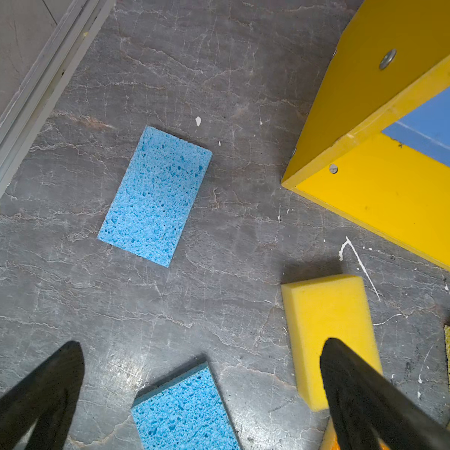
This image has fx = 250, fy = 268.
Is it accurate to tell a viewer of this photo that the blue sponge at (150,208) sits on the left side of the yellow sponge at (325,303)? Yes
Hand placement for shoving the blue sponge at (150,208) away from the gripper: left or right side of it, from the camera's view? Right
